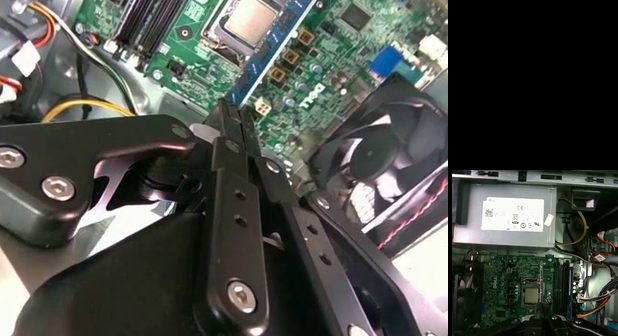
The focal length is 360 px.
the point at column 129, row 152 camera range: 9.8 centimetres
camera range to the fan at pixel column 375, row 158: 22.8 centimetres
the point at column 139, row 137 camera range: 10.4 centimetres
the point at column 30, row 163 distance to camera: 7.5 centimetres
